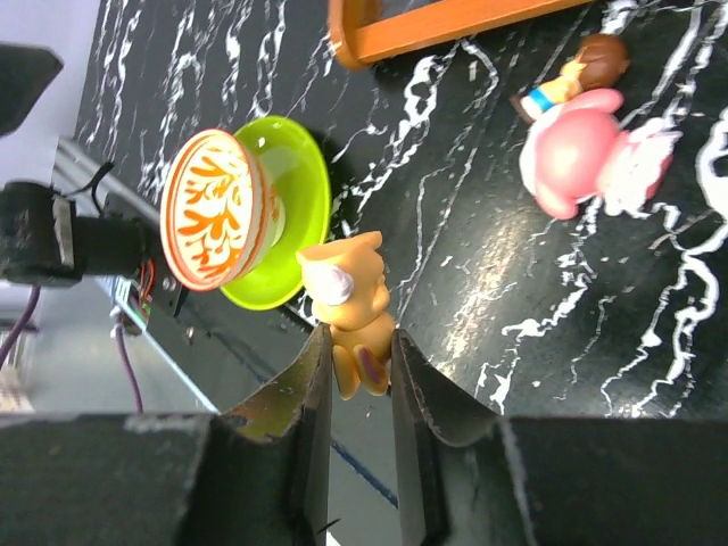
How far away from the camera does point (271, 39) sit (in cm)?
37.0

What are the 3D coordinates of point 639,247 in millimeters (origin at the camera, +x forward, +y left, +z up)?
(211, -129, 15)

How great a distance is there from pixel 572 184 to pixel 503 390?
0.118 meters

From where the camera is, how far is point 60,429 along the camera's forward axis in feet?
0.110

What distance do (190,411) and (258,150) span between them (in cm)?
25.6

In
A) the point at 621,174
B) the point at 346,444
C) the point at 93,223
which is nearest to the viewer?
the point at 621,174

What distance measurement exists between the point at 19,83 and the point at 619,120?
34.6 centimetres

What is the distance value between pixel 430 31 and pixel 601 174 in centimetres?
13.0

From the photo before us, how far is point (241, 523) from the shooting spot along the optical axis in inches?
1.70

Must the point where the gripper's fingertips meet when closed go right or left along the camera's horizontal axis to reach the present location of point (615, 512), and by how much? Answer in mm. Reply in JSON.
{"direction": "right", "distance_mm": 18}

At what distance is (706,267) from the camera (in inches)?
7.68

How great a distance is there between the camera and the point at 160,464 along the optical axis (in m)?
0.032

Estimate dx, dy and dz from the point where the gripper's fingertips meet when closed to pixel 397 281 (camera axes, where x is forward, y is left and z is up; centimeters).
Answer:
(14.4, -2.1, 1.7)

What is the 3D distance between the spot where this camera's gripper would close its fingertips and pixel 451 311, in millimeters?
131

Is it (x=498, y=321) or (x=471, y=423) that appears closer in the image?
(x=471, y=423)

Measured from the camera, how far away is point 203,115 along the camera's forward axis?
429 mm

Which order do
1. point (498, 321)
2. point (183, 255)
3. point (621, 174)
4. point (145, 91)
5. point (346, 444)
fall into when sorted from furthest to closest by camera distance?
point (145, 91), point (183, 255), point (346, 444), point (498, 321), point (621, 174)

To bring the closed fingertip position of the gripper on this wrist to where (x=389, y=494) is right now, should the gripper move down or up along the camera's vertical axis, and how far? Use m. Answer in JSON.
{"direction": "down", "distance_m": 0.123}

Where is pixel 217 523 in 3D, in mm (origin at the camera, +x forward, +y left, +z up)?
(37, 13, -21)

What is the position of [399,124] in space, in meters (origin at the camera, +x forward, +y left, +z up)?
(0.293, -0.021, 0.101)

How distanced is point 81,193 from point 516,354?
0.587m

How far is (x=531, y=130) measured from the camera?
0.219 m

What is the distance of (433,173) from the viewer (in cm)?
27.7

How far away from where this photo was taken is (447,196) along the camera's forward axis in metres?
0.272

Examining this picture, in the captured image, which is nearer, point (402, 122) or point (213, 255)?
point (402, 122)

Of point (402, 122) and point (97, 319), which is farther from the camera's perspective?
point (97, 319)

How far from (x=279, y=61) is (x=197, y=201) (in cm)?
13.3
